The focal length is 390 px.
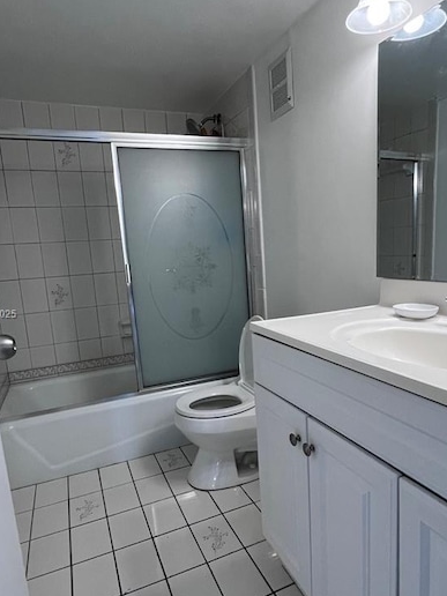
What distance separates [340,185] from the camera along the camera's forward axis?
64.0 inches

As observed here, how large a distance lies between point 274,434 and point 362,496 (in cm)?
40

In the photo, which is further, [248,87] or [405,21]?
[248,87]

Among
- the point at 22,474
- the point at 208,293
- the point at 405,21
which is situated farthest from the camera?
the point at 208,293

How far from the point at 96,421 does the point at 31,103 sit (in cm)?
205

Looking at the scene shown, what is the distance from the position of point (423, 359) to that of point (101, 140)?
1818 millimetres

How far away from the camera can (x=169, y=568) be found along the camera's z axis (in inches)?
53.5

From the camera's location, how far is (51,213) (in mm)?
2691

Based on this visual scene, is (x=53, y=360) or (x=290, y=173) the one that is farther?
(x=53, y=360)

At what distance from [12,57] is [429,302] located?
2.24 metres

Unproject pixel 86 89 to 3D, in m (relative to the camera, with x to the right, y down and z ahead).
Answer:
(-0.83, -1.26, 2.44)

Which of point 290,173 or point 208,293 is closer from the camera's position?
point 290,173

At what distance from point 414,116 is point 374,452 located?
108cm

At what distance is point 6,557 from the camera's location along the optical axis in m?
0.72

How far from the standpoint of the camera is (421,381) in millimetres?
644

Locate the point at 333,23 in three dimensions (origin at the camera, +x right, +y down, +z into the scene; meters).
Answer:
(0.44, -1.08, 1.58)

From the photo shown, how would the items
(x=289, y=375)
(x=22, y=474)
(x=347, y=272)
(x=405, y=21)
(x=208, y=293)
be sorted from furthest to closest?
1. (x=208, y=293)
2. (x=22, y=474)
3. (x=347, y=272)
4. (x=405, y=21)
5. (x=289, y=375)

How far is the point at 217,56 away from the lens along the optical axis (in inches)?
82.3

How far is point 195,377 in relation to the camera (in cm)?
235

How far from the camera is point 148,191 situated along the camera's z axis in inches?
85.2

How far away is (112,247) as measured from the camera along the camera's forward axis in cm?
287

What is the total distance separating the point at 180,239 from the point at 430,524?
1879mm

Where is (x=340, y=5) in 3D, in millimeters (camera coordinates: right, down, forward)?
(454, -1122, 1530)
